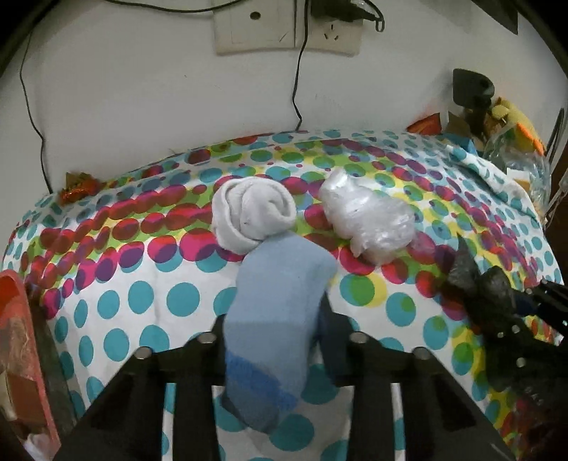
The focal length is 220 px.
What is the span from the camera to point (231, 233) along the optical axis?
11.8 cm

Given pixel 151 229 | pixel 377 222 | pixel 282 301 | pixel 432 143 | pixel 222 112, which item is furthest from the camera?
pixel 432 143

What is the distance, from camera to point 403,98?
0.252m

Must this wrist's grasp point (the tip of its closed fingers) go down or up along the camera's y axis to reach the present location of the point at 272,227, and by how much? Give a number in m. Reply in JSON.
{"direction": "up", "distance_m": 0.042}

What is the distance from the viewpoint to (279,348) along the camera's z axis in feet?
0.262

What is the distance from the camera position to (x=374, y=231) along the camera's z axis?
0.415 ft

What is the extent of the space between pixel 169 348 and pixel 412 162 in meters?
0.325

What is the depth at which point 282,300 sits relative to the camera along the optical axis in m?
0.094

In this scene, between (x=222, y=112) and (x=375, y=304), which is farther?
(x=222, y=112)

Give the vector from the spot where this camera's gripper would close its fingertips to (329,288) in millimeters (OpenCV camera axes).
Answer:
(31, -4, 9)

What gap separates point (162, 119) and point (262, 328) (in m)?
0.250

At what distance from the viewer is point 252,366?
74mm

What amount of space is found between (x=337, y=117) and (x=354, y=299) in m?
0.250

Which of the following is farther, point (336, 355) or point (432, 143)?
point (432, 143)

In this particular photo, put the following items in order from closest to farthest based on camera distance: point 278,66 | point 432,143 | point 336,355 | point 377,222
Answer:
point 336,355 → point 377,222 → point 278,66 → point 432,143

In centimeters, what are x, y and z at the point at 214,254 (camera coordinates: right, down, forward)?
(-5.0, 1.0, 15.4)

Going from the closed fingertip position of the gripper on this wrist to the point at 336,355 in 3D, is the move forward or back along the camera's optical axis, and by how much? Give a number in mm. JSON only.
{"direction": "back", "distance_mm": 57}

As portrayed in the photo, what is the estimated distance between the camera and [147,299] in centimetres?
12.9

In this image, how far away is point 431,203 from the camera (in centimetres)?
19.3

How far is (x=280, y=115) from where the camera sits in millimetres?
244

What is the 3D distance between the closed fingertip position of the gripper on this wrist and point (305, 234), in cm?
5.6

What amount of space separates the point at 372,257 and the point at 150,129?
0.889 feet

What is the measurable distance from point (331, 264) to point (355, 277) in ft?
0.118

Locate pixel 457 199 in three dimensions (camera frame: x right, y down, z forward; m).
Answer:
(0.212, -0.051, 0.199)

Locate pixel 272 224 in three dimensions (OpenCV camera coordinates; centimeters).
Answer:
(-0.6, -0.8, 11.2)

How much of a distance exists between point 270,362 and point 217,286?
76 millimetres
